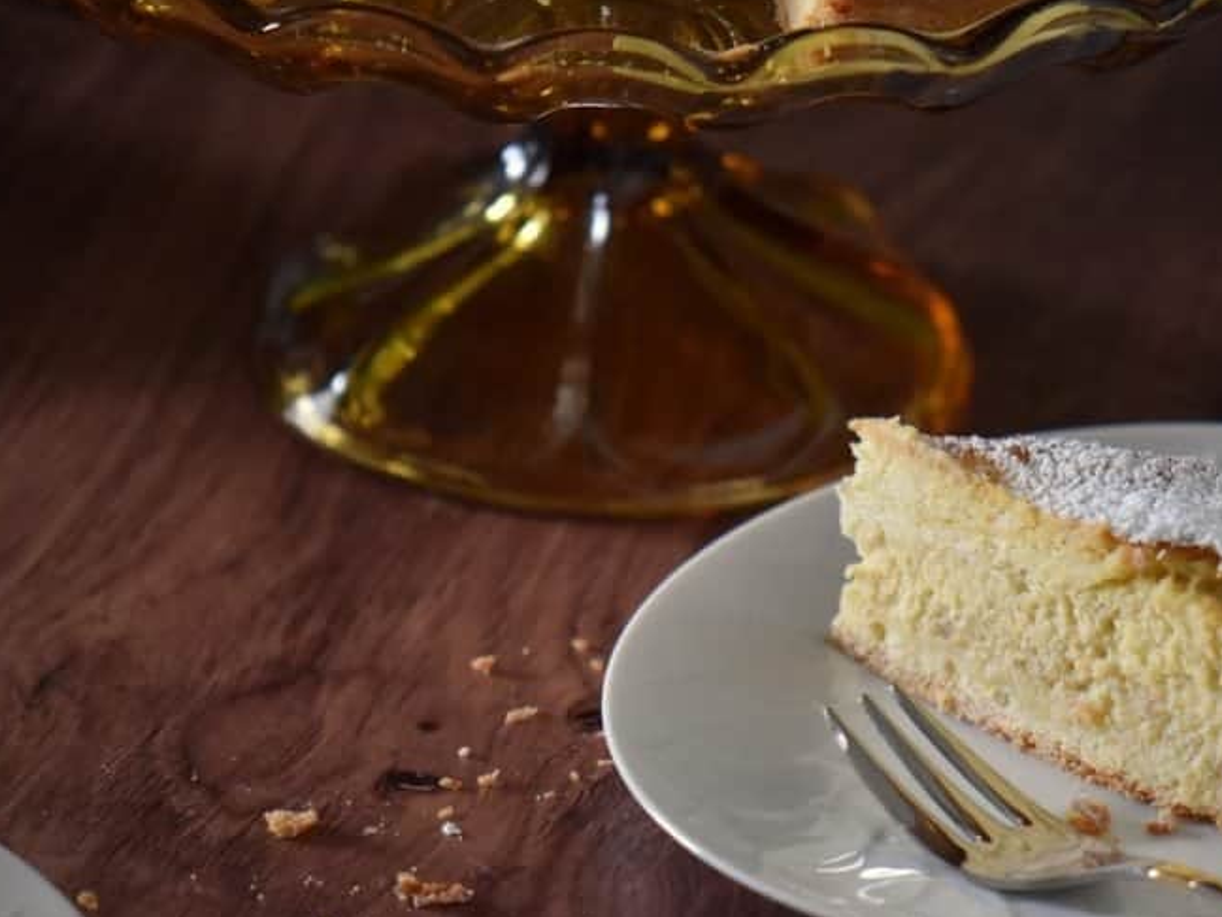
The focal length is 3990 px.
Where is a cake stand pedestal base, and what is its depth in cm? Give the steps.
Location: (617, 331)
Endpoints: (263, 342), (953, 314)
Span in pixels = √((953 − 263)² + (342 − 314)²) = 691 px
Physical span ≈ 12.2 cm
Depth = focal length × physical span ÷ span in pixels = 3990 × 12.2 ÷ 691 = 70.4 cm
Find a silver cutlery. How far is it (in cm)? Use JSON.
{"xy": [1077, 859], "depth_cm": 54.6}
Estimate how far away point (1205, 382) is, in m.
0.719
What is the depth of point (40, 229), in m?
0.749
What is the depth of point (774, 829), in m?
0.555
